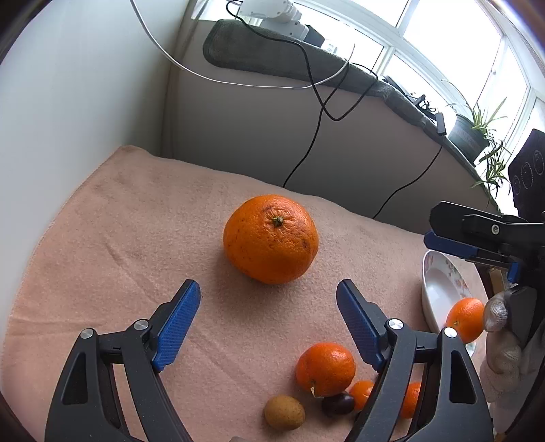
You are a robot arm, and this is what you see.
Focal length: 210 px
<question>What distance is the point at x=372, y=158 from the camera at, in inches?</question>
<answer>14.3 inches or so.</answer>
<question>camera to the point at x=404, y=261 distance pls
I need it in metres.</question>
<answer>Roughly 0.250 metres from the viewpoint.</answer>
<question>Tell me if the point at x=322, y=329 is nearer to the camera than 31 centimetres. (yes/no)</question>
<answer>Yes.</answer>
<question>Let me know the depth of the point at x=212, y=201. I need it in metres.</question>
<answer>Maybe 0.204 metres.</answer>
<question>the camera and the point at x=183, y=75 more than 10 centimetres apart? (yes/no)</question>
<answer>Yes.</answer>
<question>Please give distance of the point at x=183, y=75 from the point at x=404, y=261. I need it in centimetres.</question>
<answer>It's about 45.1 centimetres.</answer>
